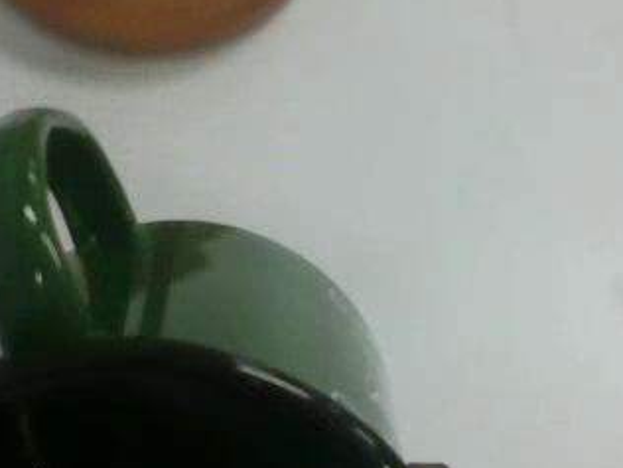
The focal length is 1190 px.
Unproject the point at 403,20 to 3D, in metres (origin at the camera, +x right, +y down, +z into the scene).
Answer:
(0.034, -0.080, 0.463)

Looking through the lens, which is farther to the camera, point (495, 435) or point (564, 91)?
point (564, 91)

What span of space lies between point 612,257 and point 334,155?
0.343 feet

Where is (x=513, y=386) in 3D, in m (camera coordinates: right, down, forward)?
(0.069, 0.052, 0.413)

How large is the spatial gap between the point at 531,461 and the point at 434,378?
0.042 m

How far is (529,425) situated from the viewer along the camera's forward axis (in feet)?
1.339

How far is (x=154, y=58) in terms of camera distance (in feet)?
1.467

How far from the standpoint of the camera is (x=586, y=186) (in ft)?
1.456

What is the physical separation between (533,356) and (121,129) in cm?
16.7

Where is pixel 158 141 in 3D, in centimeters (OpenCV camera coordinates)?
(-5.6, -3.4, 43.5)

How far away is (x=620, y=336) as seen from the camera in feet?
1.389

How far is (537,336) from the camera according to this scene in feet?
1.381

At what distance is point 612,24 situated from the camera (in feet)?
1.541

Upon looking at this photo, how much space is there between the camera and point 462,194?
43.8 cm

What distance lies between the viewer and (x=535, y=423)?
0.409m

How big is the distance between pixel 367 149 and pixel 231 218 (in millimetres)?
57

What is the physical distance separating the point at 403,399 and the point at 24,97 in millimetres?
176

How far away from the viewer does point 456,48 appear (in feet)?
1.511

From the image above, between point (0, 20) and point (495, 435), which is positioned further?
point (0, 20)

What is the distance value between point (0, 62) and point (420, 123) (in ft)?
0.516
